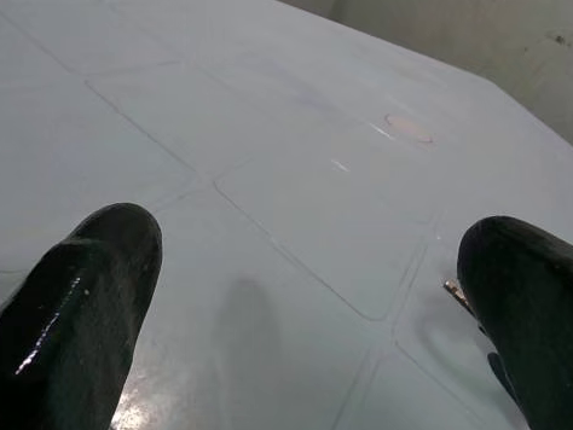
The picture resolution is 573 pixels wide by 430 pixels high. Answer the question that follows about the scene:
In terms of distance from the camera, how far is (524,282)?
0.08 metres

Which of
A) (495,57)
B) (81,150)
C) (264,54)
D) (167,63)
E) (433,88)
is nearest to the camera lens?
(81,150)

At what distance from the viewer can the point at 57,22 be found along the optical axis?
0.34 metres

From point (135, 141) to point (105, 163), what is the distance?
30 mm

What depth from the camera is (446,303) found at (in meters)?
0.24

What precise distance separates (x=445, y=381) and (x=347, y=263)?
0.218 ft

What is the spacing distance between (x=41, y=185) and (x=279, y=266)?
104mm

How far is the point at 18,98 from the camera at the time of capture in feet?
0.79

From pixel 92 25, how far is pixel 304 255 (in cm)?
26.6

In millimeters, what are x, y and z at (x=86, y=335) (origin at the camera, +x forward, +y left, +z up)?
(67, 27, -16)

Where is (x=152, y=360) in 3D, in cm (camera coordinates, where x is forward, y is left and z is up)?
(15.1, 4.1, -4.4)

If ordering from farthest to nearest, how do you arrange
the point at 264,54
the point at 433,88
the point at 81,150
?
1. the point at 433,88
2. the point at 264,54
3. the point at 81,150

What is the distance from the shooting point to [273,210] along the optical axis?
24.9 cm

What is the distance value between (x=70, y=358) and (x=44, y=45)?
30.2 cm

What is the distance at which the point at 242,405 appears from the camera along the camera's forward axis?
0.15 metres

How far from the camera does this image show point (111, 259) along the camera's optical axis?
74 mm

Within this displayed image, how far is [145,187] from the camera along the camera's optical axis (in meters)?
0.22

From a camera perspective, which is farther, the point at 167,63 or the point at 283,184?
the point at 167,63

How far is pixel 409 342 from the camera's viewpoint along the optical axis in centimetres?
21.0

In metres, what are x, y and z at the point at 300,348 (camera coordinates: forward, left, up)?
(0.182, -0.005, -0.049)

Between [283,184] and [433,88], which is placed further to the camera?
[433,88]

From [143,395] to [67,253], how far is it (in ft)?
0.28

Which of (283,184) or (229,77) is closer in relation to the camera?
(283,184)
